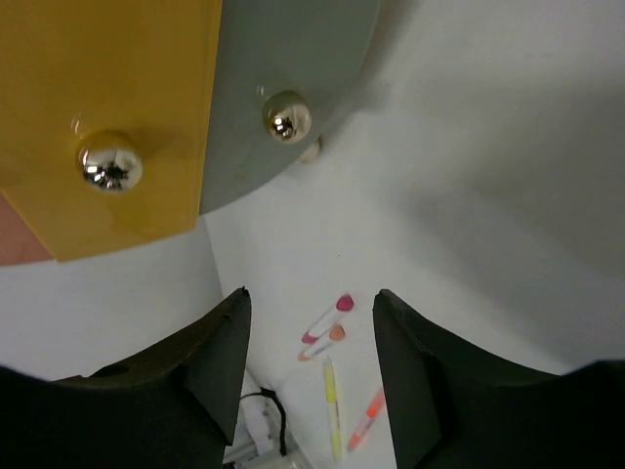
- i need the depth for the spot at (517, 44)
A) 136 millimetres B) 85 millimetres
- A)
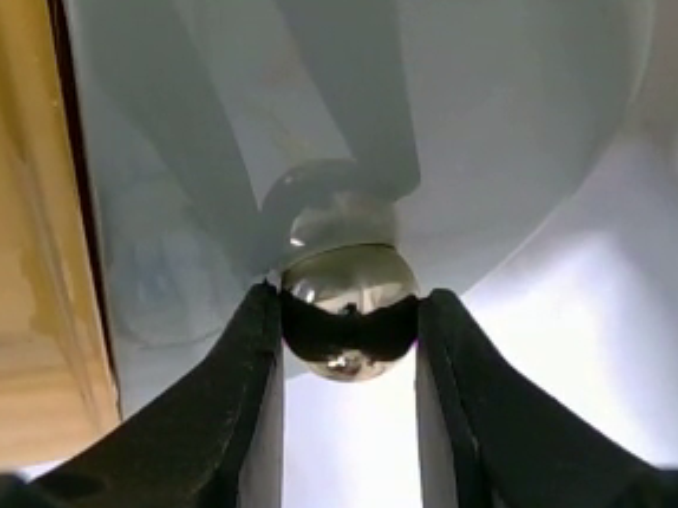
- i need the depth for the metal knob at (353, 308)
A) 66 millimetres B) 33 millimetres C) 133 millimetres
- C)
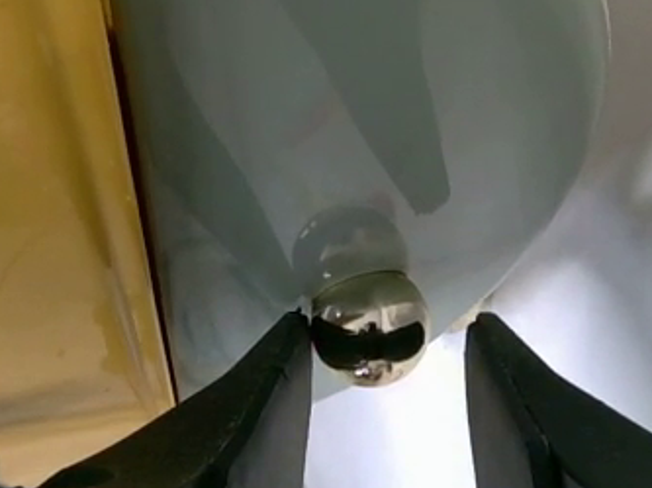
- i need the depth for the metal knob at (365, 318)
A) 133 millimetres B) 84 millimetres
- A)
